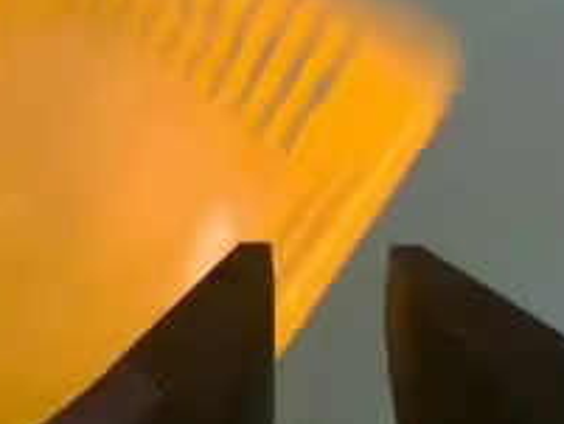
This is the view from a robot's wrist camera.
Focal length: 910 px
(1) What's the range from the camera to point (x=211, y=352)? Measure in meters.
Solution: Approx. 0.077m.
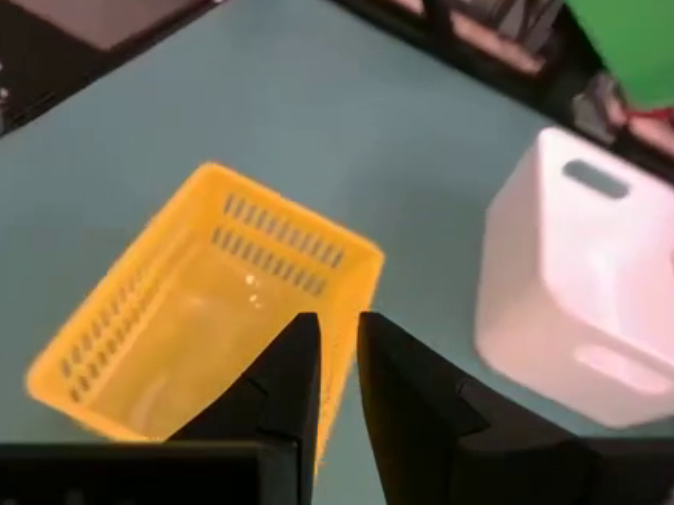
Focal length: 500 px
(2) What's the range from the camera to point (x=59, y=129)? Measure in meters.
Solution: Approx. 0.314m.
